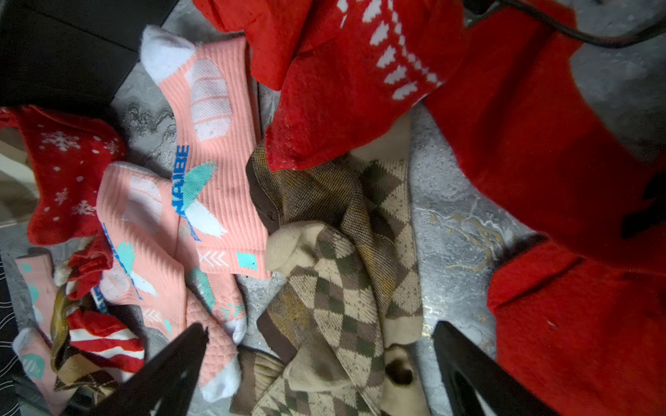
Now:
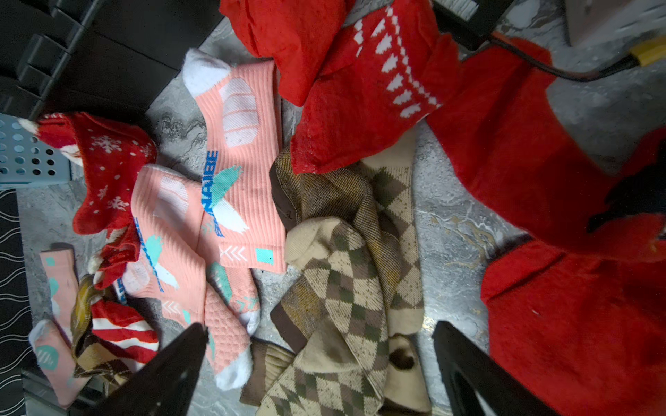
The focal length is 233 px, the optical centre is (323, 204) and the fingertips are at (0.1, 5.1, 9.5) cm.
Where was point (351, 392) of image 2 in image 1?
[345, 407]
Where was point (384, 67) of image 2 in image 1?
[373, 38]
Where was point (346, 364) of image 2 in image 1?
[337, 382]
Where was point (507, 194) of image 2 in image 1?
[519, 188]
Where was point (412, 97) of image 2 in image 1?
[407, 74]
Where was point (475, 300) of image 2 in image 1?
[480, 306]
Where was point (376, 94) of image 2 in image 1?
[365, 73]
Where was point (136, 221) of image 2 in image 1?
[104, 227]
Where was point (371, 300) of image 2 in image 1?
[363, 312]
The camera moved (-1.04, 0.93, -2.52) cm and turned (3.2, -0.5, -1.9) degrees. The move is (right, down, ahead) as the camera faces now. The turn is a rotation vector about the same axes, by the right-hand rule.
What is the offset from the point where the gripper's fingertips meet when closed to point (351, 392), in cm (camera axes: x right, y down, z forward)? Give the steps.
Same point in image 1: (345, 407)
Lens distortion: small
Without the rotation = (345, 407) rotated by (-3.2, 0.5, 1.9) degrees = (341, 432)
Parallax in y = 432 - 392 = 40 px
Pixels from centre = 432 - 204 = 228 px
Depth = (focal length * move down - pixels from centre * move ahead) / parallax = (233 * 0.93 - 228 * (-2.52)) / 40 = (216.69 - (-574.56)) / 40 = 791.25 / 40 = 19.8 cm
Right of the camera: about 2.4 cm
Down from the camera: about 14.9 cm
From the fingertips = (right, down, depth) - fingertips = (2.4, 14.9, 19.8) - (0.1, 5.1, 9.5) = (2.3, 9.8, 10.3) cm
If I closed now, would that point be between the fingertips? no
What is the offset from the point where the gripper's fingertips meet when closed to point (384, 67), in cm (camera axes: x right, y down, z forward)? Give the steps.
Same point in image 1: (373, 38)
Lens distortion: small
Without the rotation = (373, 38) rotated by (-3.2, 0.5, 1.9) degrees = (378, 58)
Parallax in y = 58 - 67 = -9 px, too small to triangulate
Estimated depth: about 17.6 cm
Right of the camera: about 4.6 cm
Down from the camera: about -9.7 cm
From the fingertips = (right, down, depth) - fingertips = (4.6, -9.7, 17.6) - (0.1, 5.1, 9.5) = (4.5, -14.8, 8.1) cm
If I closed now, would that point be between the fingertips? no
